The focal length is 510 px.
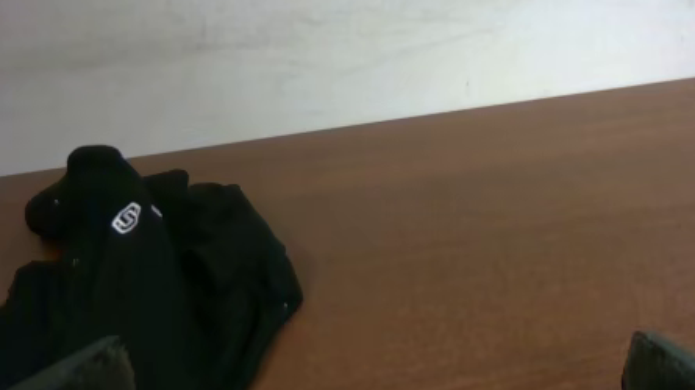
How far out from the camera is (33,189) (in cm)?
60.4

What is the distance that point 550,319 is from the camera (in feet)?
1.044

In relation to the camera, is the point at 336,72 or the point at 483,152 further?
the point at 336,72

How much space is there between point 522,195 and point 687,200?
0.435 ft

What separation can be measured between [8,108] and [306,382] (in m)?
0.526

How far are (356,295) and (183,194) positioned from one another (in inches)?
8.21

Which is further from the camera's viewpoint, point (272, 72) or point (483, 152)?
point (272, 72)

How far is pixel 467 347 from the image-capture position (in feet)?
1.018

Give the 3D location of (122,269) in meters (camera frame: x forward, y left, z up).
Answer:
(0.342, 0.146, -0.048)

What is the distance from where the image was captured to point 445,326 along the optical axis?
32.7 centimetres

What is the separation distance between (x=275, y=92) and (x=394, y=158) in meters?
0.173

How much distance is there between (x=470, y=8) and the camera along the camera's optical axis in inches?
22.02

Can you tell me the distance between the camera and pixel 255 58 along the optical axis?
0.587 meters

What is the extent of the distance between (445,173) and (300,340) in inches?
9.13

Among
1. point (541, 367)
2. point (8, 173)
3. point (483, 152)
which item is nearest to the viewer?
point (541, 367)

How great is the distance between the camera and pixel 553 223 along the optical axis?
1.310 ft

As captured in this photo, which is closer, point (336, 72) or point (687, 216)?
point (687, 216)

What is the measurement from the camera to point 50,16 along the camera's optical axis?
0.560 m

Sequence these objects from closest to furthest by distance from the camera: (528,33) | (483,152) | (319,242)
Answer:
(319,242) < (483,152) < (528,33)

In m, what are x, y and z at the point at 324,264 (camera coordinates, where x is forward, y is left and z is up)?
(0.402, 0.018, -0.054)

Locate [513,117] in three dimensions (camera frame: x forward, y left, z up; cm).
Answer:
(57.9, -19.4, 9.0)

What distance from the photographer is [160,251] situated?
346 mm

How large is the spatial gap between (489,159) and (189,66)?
0.354 metres
